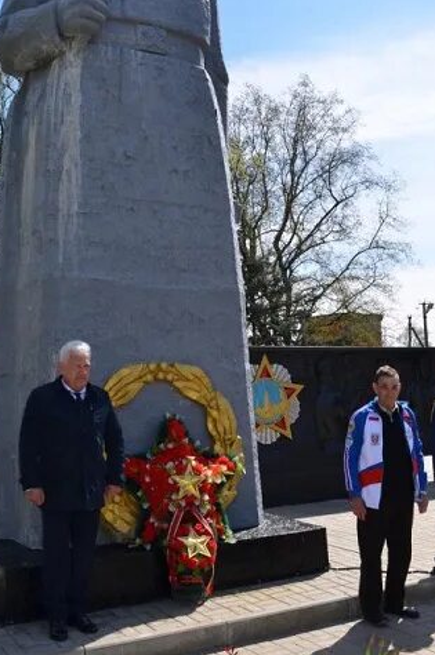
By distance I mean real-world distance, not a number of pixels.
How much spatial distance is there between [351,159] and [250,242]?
4891mm

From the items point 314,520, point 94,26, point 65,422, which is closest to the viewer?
point 65,422

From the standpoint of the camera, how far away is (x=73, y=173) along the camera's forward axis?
608 centimetres

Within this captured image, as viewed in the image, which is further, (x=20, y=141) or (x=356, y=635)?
(x=20, y=141)

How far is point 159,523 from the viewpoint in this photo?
5.63 meters

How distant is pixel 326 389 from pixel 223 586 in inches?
236

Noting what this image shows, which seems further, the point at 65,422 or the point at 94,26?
the point at 94,26

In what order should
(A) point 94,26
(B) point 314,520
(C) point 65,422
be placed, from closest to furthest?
1. (C) point 65,422
2. (A) point 94,26
3. (B) point 314,520

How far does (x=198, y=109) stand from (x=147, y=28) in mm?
707

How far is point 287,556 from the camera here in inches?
242

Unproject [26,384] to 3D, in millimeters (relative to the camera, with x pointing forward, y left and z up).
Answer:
(6124, 1352, -401)

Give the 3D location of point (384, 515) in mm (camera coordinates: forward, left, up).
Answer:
(5479, -1074, -1207)

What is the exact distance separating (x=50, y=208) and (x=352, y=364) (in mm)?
6672

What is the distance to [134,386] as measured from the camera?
6.05 metres

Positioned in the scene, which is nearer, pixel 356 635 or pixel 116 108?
pixel 356 635

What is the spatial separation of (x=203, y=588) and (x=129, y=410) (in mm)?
1325

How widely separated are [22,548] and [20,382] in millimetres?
1169

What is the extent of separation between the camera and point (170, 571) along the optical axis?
18.1 ft

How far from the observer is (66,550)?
5.04 meters

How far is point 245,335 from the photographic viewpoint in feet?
22.2

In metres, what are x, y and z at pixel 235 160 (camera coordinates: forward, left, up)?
(28.07, -0.59, 5.50)

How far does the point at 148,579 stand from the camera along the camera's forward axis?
18.5 ft

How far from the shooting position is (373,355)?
39.7ft
